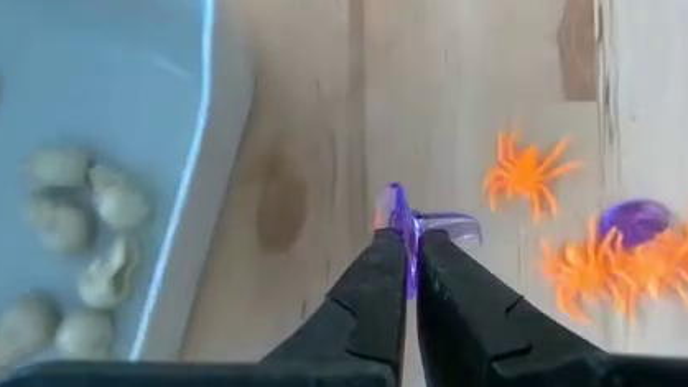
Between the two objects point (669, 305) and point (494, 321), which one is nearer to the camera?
point (494, 321)

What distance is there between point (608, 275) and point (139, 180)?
165 millimetres

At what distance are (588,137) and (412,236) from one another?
0.111 meters

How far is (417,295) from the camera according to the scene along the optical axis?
0.299ft

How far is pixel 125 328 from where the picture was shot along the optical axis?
0.185m

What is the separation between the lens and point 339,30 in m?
0.187

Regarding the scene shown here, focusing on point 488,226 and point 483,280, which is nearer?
point 483,280

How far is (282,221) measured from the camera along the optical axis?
187 millimetres

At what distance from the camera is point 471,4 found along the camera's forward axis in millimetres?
185

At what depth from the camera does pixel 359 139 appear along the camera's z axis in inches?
7.32

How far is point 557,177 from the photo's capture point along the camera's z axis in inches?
7.19

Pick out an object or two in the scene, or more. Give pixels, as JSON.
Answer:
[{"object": "small purple trinket", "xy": [397, 214]}]

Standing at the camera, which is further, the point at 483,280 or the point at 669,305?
the point at 669,305

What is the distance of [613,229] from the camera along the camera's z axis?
0.181 meters

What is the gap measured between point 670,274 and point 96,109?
0.207m

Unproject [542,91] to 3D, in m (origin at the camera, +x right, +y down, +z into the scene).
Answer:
(0.070, -0.036, 0.183)

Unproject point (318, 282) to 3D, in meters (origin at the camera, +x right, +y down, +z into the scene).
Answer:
(-0.009, 0.030, 0.186)

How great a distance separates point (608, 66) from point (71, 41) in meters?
0.191
